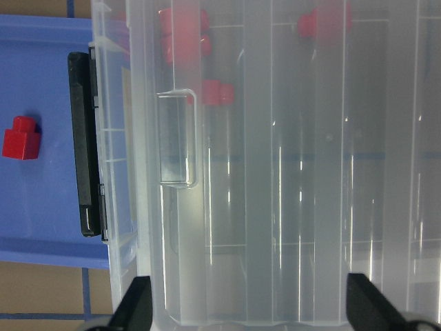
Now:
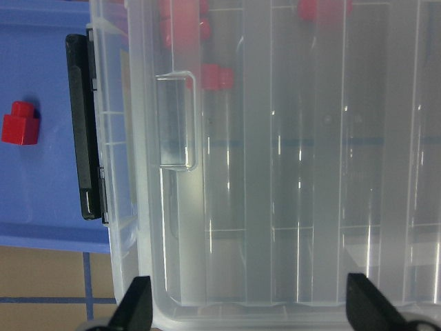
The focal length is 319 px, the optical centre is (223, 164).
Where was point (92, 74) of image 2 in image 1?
[94, 91]
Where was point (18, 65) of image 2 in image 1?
[20, 81]
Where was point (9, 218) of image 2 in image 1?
[9, 233]
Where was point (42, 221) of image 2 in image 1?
[41, 236]
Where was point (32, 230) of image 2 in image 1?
[31, 245]
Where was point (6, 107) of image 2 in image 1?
[7, 122]
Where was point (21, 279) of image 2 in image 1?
[19, 295]
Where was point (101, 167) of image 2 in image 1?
[101, 184]
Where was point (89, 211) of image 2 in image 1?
[88, 228]
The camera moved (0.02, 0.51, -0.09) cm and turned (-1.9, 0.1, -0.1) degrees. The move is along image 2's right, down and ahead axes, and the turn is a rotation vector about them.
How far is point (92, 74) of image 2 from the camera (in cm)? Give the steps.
Match in image 1: (94, 91)
Lens distortion: small
Without the rotation = (94, 91) rotated by (1.9, -0.1, 0.1) degrees = (92, 79)
Disparity in y = 79 - 74 = 5 px, too small to triangulate
Estimated depth ≈ 28.4 cm
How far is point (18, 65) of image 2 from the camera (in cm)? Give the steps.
Match in image 1: (20, 81)
Lens distortion: small
Without the rotation = (20, 81) rotated by (1.9, -0.1, 0.1) degrees = (17, 69)
Disparity in y = 69 - 65 = 4 px, too small to triangulate
Estimated depth ≈ 43.9 cm
